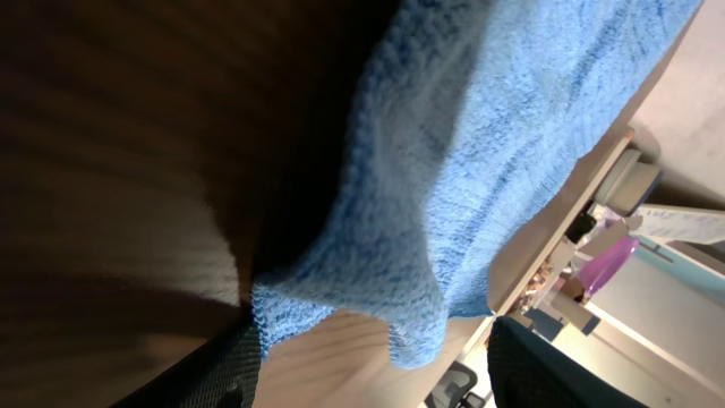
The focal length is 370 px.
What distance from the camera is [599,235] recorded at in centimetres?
109.9

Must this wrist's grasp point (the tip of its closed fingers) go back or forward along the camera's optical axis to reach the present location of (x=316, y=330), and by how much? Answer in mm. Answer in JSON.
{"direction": "forward", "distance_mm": 39}

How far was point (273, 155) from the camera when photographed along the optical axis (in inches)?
2.76

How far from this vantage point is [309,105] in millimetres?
70

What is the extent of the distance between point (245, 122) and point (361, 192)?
0.03 meters

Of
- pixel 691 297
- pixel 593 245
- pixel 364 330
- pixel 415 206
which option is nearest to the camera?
pixel 415 206

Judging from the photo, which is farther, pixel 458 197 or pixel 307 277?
pixel 458 197

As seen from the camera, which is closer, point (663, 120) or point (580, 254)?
point (663, 120)

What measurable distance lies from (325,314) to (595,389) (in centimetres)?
9.1

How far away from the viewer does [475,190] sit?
0.16 metres

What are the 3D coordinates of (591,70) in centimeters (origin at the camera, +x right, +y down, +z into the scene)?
(11.4, -6.7, 18.3)

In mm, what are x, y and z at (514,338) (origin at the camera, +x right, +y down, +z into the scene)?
(29, 26, 72)

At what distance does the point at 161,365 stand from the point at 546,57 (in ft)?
0.51

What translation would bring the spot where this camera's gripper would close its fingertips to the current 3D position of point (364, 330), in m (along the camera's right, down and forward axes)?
(0.000, 0.027, 0.083)

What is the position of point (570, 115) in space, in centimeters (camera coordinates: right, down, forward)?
(11.3, -5.0, 20.1)

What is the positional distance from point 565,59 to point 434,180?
0.279 ft

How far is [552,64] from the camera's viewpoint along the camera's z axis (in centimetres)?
14.5

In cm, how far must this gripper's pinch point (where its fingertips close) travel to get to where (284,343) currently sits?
3.9

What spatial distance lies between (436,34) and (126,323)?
86 millimetres

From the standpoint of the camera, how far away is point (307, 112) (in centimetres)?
7.0

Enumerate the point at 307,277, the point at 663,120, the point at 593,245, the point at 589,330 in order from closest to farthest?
1. the point at 307,277
2. the point at 663,120
3. the point at 593,245
4. the point at 589,330

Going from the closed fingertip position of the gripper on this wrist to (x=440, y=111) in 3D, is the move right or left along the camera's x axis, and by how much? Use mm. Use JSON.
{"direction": "right", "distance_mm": 22}

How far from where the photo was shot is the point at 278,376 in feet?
0.44

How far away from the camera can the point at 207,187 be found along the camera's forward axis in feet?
0.21

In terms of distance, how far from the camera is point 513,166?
7.33 inches

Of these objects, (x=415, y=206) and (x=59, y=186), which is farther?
(x=415, y=206)

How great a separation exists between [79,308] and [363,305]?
2.30 inches
